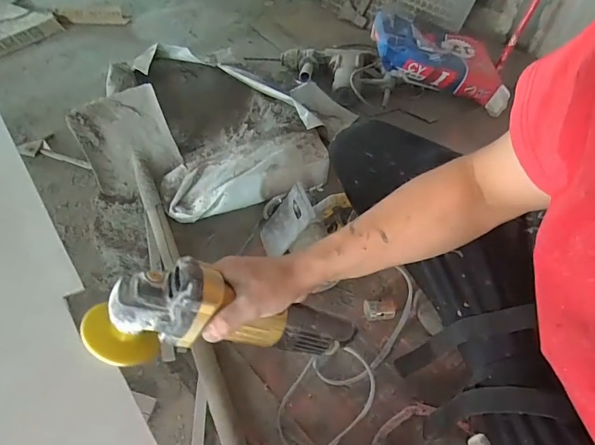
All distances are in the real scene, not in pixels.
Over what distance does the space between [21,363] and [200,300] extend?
7.38 inches

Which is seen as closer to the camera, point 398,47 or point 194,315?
point 194,315

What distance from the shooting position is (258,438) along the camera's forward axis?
2.137 feet

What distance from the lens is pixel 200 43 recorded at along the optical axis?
1.569m

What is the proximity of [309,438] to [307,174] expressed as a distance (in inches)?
21.58

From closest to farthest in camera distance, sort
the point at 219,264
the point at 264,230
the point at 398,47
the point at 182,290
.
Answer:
the point at 182,290 < the point at 219,264 < the point at 264,230 < the point at 398,47

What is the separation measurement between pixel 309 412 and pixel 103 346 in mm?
421

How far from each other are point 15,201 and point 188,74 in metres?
0.915

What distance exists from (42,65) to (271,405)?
1414 millimetres

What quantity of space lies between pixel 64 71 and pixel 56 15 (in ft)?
1.294

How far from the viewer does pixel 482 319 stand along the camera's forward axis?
0.434m

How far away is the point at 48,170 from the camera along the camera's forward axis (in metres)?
1.035

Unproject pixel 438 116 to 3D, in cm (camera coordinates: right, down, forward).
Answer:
(43.8, -32.8, 126.1)

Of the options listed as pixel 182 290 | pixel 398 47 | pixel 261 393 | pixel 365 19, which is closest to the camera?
pixel 182 290

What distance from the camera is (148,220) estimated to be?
903 millimetres

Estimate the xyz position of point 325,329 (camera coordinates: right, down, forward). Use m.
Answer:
(0.032, 0.123, 0.469)

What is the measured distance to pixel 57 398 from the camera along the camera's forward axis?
0.384 metres

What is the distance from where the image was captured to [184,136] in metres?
1.142

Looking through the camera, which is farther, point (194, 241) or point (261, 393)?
point (194, 241)

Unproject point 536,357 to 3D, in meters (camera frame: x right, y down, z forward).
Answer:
(0.234, 0.132, 0.399)

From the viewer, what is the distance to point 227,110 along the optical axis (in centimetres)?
122.8

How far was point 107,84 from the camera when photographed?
1197 millimetres

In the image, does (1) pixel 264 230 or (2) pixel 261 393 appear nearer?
(2) pixel 261 393
